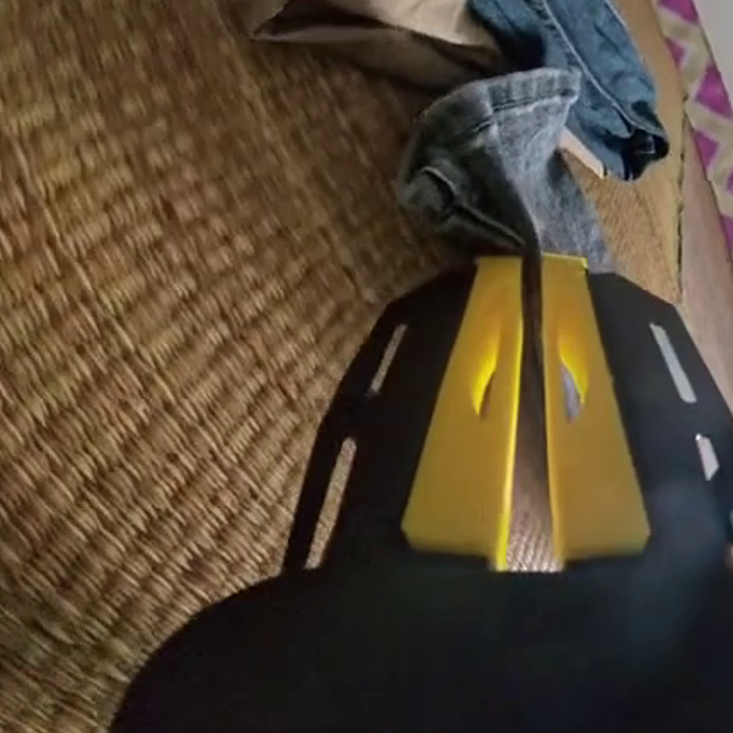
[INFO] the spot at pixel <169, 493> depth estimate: 20.4cm
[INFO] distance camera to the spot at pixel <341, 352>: 27.4cm
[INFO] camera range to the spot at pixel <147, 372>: 20.5cm
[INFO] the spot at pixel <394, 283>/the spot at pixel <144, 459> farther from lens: the spot at pixel <394, 283>
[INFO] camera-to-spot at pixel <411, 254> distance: 32.3cm
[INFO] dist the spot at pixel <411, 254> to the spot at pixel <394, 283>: 2.9cm
